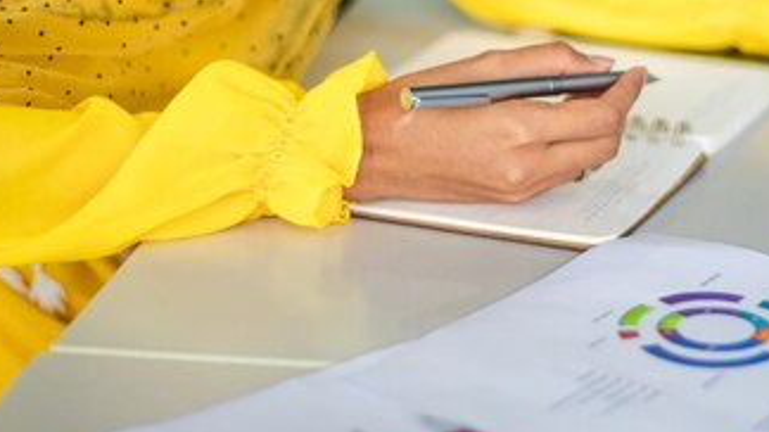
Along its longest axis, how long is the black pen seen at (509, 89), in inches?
approximately 5.1 inches
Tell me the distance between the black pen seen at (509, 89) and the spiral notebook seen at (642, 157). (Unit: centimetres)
approximately 10.3 centimetres
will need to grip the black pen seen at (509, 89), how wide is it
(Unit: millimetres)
approximately 10 millimetres
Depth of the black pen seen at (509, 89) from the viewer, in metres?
approximately 1.466 metres
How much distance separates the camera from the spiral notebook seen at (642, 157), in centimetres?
approximately 153.1 centimetres
